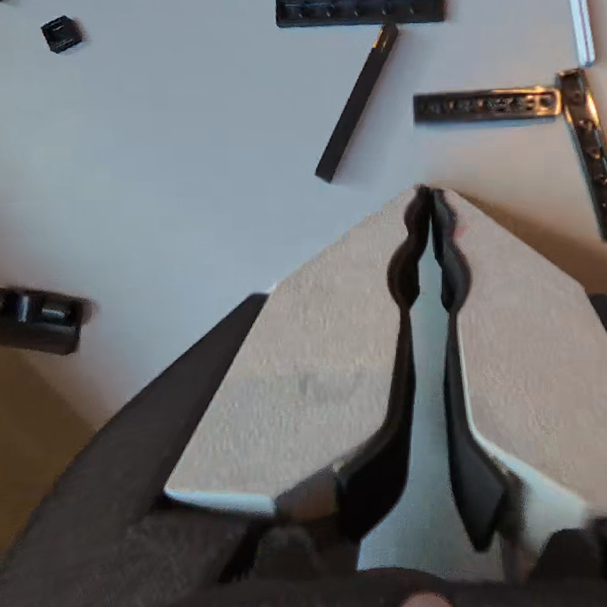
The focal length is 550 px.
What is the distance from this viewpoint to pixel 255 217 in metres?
0.162

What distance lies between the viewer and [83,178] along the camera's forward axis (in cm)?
17.5

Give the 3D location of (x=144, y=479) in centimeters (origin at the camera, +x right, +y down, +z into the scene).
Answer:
(-1.7, 2.0, 7.5)

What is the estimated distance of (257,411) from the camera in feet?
0.263

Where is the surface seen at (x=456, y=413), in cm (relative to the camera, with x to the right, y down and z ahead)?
(2.2, 1.5, 7.5)

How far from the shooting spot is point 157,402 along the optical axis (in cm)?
8.5

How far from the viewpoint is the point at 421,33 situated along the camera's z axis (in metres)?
0.147

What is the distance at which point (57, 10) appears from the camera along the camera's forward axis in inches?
6.90

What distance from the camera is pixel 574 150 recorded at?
0.447 ft

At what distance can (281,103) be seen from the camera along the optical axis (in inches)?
6.23

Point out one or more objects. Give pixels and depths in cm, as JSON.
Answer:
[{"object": "black bar", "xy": [355, 102], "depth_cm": 14.7}]
